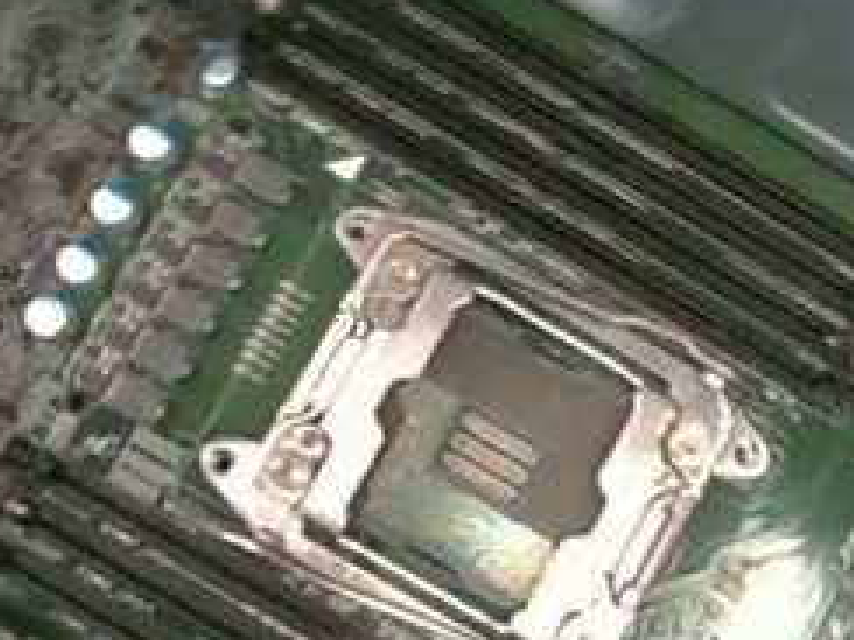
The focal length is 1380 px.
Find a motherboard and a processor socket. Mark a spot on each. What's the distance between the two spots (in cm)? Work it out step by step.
Motherboard: pixel (327, 473), depth ≈ 27.9 cm
Processor socket: pixel (498, 442), depth ≈ 28.8 cm
Difference across the image ≈ 3.6 cm
Depth difference = 28.8 − 27.9 = 0.9 cm
Distance = √(difference across the image² + depth difference²) = √(3.6² + 0.9²) = 3.7 cm
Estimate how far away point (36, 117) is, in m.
0.287
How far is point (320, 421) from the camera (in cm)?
28.4
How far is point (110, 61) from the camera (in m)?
0.288
